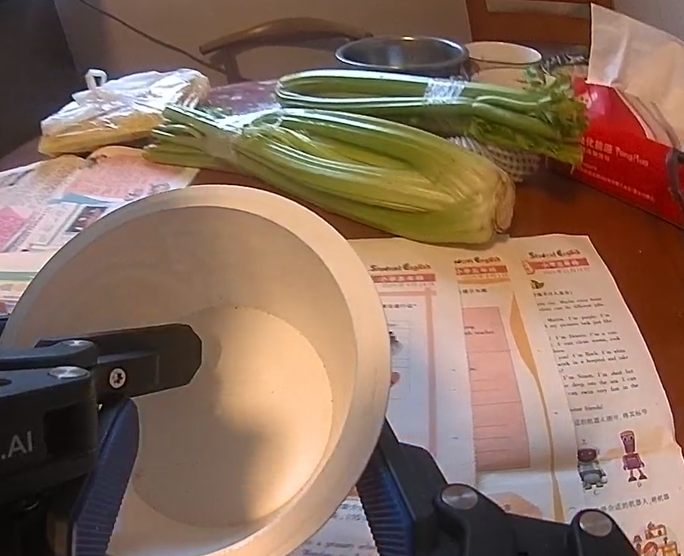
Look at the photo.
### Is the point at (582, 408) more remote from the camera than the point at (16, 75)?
no

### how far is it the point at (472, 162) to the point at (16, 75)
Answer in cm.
approximately 118.1 centimetres

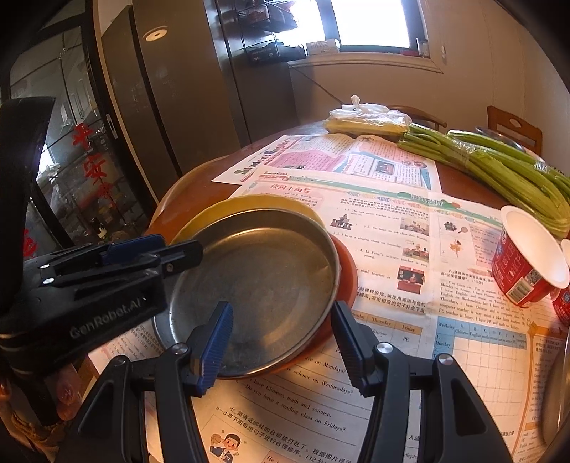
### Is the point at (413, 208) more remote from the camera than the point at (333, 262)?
yes

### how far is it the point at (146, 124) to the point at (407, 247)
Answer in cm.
approximately 134.0 centimetres

